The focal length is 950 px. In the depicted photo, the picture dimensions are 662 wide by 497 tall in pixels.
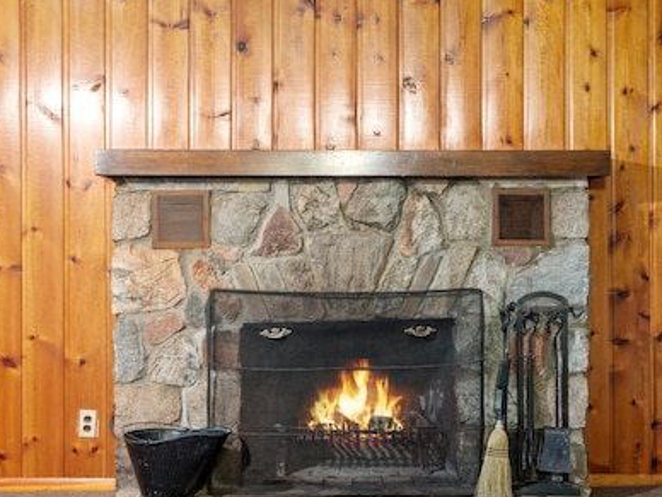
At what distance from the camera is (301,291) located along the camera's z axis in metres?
3.51

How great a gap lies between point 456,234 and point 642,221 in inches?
33.0

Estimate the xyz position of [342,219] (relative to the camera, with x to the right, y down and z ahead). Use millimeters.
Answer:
(41, -107, 3507)

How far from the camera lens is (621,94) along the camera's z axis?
3770 mm

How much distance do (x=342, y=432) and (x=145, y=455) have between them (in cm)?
72

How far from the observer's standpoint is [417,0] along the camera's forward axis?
377 cm

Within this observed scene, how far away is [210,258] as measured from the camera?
3.52m

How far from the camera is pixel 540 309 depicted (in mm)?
3497

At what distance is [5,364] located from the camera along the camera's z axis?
385 cm

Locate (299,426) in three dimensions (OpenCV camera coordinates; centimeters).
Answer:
(-12, 66, 353)

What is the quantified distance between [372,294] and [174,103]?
3.67 feet

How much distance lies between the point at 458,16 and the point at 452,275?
106 cm

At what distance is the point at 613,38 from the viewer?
3.77m

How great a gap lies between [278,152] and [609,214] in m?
1.37

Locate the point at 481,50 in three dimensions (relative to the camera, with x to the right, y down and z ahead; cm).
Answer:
(60, -79, 377)

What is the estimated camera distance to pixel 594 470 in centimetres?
381

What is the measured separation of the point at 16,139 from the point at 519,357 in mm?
2153

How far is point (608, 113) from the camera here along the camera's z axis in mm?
3770
